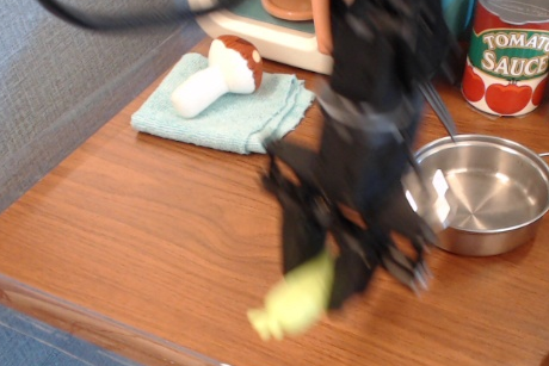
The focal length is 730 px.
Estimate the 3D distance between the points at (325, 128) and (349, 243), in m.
0.054
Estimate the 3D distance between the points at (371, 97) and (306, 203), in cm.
7.6
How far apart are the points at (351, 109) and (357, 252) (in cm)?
6.7
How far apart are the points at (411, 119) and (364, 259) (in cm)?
6.8
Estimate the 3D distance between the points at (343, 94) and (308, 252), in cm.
9.8
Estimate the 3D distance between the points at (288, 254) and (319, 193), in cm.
4.6
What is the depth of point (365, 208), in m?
0.329
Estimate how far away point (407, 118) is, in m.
0.326
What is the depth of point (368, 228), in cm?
33.6
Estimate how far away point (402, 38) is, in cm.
28.8
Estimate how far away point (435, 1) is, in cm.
27.7
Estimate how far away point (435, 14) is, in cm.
28.4
